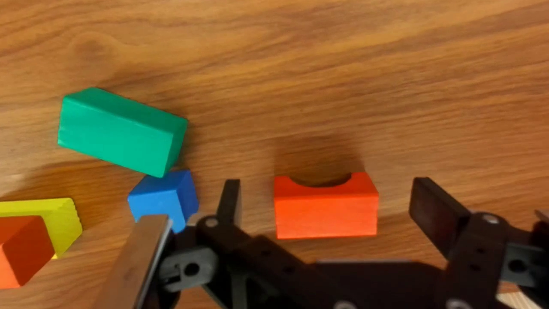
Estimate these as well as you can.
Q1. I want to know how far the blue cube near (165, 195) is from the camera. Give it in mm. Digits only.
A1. 183

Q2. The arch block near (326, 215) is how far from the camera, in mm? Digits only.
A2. 185

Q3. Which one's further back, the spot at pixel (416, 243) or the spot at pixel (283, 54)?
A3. spot at pixel (416, 243)

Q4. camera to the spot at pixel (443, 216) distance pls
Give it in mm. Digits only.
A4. 131

